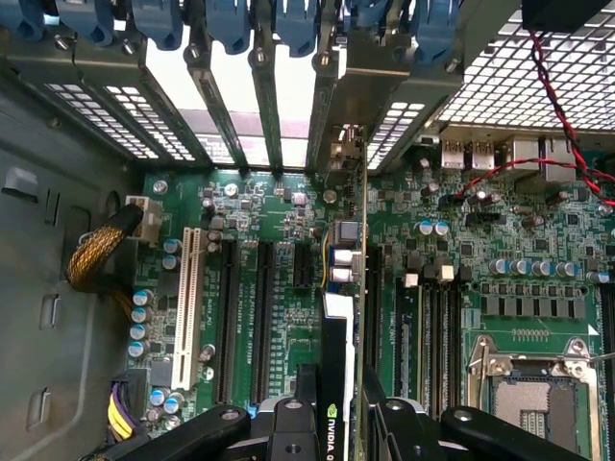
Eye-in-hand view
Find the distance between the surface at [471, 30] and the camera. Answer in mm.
116

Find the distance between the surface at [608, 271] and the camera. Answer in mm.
226

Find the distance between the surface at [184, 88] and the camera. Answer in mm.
134

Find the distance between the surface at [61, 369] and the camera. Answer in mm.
164

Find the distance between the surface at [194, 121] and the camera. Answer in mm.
163

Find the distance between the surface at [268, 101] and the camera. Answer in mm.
140

